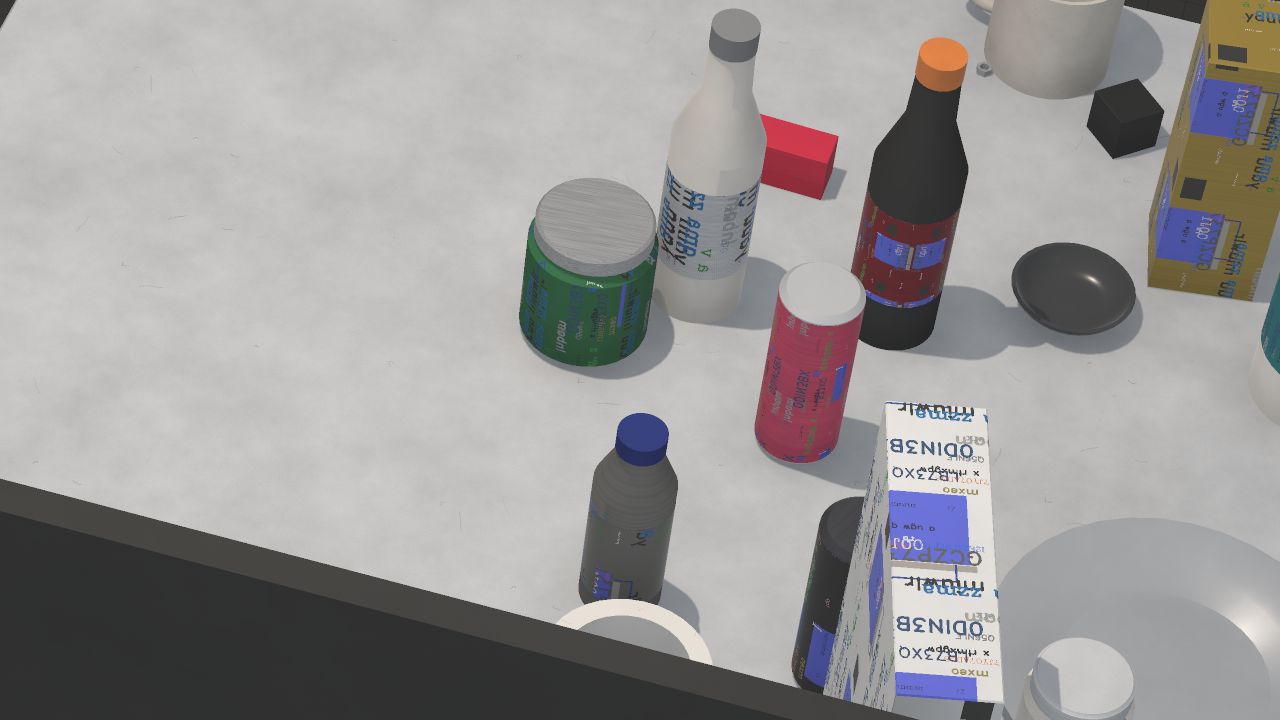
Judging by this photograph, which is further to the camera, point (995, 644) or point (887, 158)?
point (887, 158)

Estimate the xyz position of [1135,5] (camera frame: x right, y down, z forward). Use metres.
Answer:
(0.492, -0.352, 3.953)

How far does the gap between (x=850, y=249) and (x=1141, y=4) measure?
1.42 m

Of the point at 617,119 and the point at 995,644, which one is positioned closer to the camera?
the point at 995,644

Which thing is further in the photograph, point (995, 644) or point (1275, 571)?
point (1275, 571)

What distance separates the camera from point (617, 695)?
6.389 feet

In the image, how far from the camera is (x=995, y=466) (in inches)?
98.28

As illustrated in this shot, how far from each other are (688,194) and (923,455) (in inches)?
17.25

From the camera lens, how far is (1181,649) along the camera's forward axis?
2404mm

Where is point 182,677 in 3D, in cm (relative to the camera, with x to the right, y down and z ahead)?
(-23.3, 16.2, 202.5)

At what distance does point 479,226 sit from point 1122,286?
421 mm

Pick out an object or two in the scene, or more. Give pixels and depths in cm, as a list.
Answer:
- can [809,362]: 240.9 cm
- block [797,157]: 262.4 cm

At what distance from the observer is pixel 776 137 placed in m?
2.63

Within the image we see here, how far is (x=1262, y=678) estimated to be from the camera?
7.855 ft

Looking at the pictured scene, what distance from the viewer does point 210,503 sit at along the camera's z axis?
7.913ft

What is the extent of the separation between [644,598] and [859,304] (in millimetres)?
220

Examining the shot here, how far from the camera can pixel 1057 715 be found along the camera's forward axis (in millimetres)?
2181

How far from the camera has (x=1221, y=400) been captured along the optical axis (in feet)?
8.38
